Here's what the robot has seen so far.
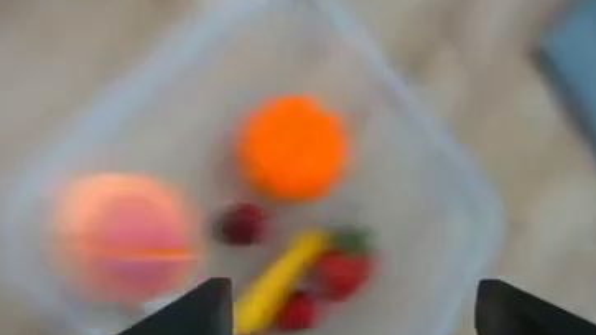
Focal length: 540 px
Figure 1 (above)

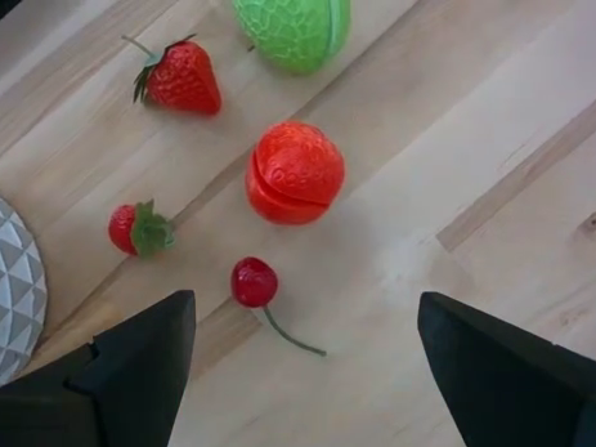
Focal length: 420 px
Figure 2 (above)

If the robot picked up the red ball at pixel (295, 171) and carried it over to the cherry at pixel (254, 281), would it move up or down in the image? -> down
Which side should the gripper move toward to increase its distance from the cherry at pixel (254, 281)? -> right
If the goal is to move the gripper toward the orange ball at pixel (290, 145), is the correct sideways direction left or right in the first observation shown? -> left
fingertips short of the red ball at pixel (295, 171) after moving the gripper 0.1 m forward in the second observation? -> No
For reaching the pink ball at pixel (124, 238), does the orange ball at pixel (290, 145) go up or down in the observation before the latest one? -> down
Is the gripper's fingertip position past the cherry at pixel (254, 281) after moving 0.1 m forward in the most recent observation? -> Yes
